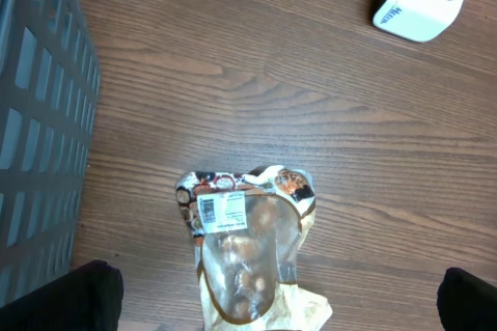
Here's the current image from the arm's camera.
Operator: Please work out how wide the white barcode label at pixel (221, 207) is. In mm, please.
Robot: Edge to edge, the white barcode label at pixel (221, 207) spans 47 mm.
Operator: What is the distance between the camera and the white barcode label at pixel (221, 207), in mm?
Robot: From the viewpoint of this photo, the white barcode label at pixel (221, 207) is 341 mm away.
